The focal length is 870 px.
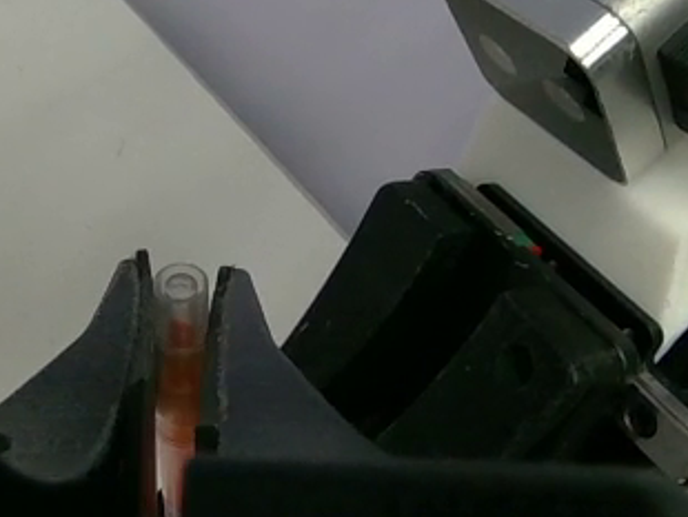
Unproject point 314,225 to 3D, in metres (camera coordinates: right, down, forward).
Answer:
(-0.027, -0.030, 0.766)

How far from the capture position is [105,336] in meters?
0.105

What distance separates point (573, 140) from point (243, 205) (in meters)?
0.574

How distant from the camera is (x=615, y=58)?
0.461 feet

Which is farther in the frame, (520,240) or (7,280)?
(7,280)

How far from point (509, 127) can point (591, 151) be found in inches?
1.10

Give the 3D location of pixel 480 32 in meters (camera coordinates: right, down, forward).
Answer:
(0.026, -0.043, 0.166)

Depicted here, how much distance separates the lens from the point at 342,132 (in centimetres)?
77.2

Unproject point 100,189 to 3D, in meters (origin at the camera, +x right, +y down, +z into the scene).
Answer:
(-0.186, -0.052, 0.648)

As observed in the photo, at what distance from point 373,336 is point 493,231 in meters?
0.032

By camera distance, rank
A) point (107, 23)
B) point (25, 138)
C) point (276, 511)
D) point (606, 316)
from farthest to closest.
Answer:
point (107, 23) > point (25, 138) > point (606, 316) > point (276, 511)

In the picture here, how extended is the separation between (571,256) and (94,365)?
10.8cm

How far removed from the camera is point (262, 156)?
30.18 inches

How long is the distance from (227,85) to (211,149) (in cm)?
9.2

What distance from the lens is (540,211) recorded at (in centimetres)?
18.5

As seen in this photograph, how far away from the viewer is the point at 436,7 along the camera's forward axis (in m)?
0.671

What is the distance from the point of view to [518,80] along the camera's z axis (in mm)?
170

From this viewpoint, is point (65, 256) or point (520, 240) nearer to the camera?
point (520, 240)

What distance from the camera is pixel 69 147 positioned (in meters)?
0.648

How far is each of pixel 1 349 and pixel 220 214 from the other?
0.224 m

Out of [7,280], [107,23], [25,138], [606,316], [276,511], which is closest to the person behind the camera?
[276,511]

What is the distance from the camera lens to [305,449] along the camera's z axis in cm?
8.1

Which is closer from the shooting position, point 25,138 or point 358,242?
point 358,242
